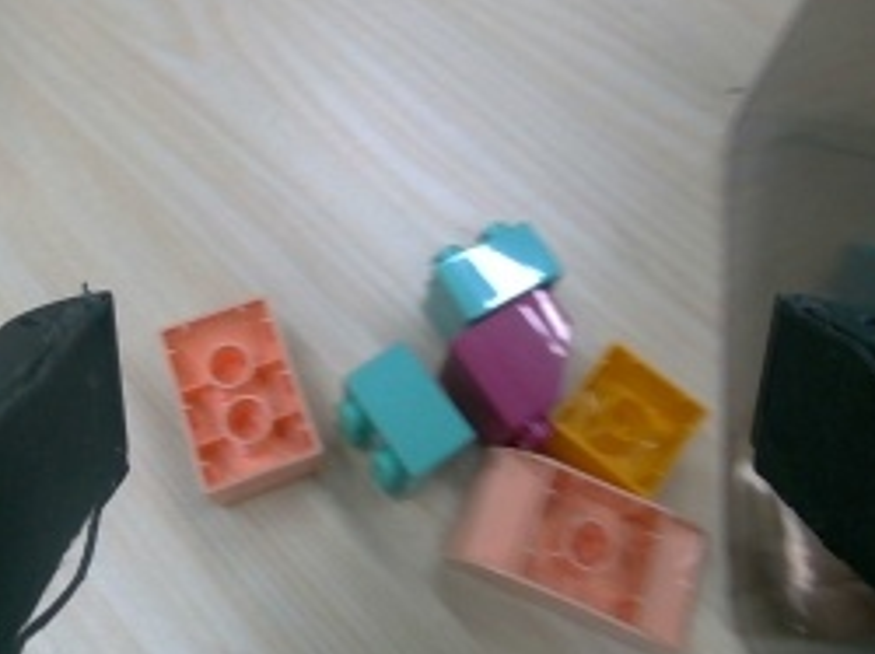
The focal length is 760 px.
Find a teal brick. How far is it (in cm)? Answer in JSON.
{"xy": [407, 414], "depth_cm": 19.3}
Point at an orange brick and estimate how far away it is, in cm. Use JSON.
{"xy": [243, 396], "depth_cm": 20.3}
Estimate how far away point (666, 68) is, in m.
0.29
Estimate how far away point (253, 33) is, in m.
0.29
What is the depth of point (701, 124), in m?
0.28
